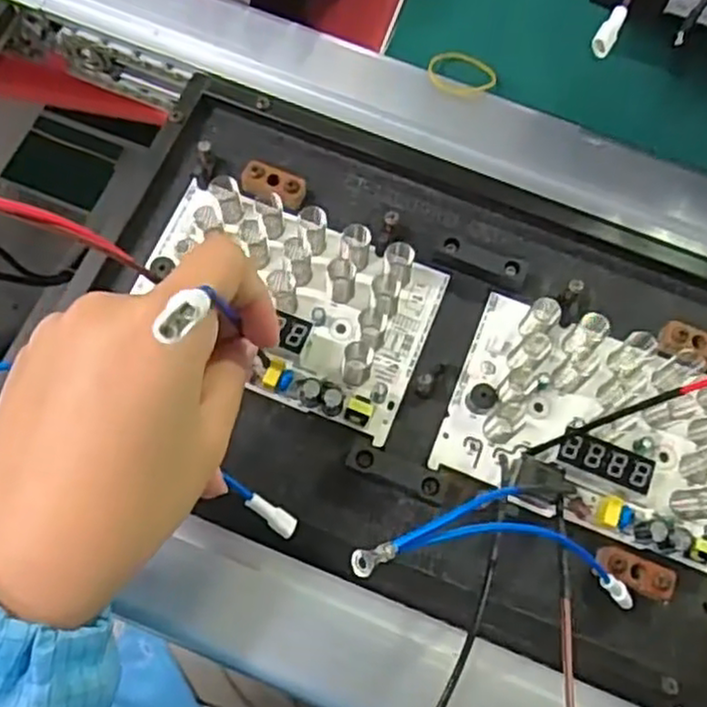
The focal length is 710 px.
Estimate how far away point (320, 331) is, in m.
0.323
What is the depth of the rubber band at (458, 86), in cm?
38.7
